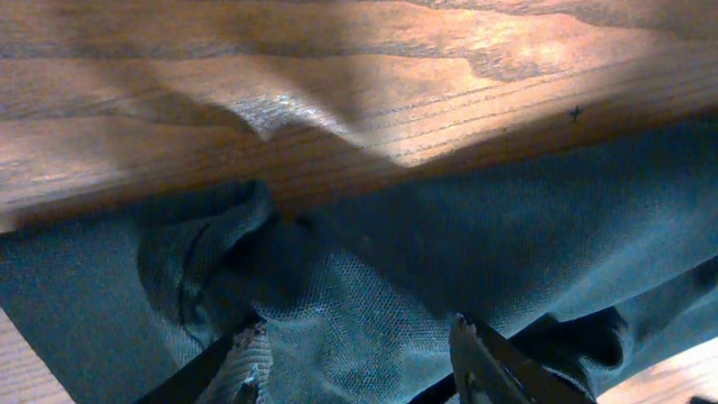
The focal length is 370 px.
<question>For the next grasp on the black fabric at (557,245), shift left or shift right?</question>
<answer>right</answer>
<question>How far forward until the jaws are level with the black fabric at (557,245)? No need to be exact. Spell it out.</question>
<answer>thirty-five millimetres</answer>
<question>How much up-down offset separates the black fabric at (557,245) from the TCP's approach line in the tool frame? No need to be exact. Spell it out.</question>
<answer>four millimetres up</answer>
